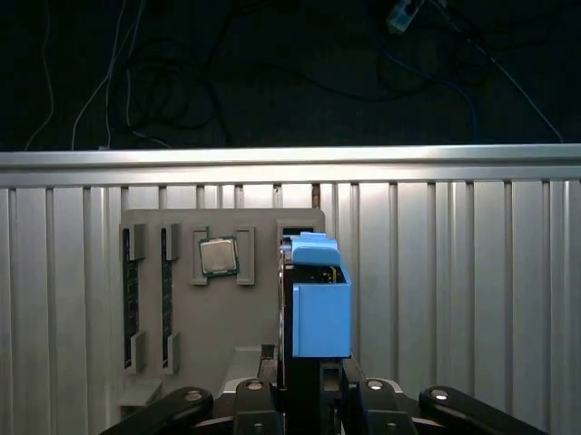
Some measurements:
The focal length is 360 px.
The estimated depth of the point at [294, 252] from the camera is 12.7 cm.
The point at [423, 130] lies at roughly 119.2 cm from the camera.
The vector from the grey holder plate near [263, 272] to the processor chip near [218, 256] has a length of 4.8 cm.
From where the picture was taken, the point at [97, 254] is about 37.3 cm away.
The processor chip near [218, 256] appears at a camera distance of 35.1 cm.
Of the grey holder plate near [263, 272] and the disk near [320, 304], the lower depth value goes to the disk.
